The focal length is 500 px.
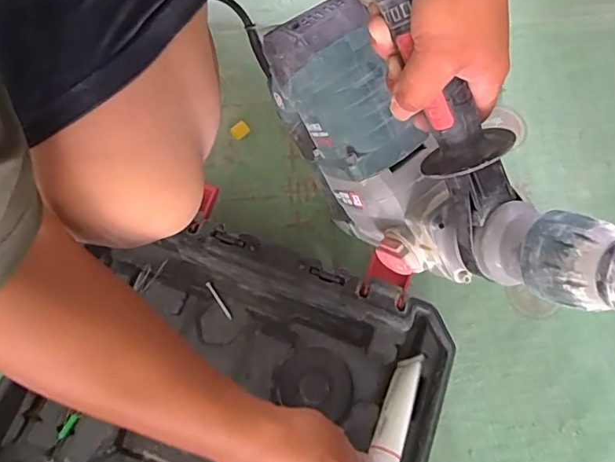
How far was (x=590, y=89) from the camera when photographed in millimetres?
639

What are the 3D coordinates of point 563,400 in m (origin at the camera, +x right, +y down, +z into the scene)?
(0.284, 0.184, 0.560)

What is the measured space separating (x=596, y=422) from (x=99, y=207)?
1.807ft

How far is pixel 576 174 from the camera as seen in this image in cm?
63.3

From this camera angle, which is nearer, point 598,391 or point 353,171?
point 353,171

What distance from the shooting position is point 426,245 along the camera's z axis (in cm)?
39.1

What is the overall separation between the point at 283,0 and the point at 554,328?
55.6 centimetres

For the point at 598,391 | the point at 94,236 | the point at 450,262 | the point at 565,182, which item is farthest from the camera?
the point at 565,182

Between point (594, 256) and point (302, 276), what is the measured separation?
29.7cm

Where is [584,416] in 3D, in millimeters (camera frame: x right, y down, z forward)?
(303, 200, 554)

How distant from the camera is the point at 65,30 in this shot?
304 millimetres

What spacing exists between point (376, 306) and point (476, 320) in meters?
0.138

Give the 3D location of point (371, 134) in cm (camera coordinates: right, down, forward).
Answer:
(5.2, -7.9, 39.5)

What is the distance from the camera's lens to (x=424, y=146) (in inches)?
16.06

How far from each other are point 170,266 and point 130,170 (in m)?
0.292

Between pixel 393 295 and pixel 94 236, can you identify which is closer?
pixel 94 236

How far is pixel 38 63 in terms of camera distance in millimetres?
303

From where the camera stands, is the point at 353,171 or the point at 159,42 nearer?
the point at 159,42

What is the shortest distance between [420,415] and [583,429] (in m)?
0.192

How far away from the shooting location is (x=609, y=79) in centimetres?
64.2

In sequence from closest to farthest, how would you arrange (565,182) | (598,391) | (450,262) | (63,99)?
(63,99) → (450,262) → (598,391) → (565,182)

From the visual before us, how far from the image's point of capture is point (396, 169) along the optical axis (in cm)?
40.4

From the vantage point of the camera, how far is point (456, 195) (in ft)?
1.147
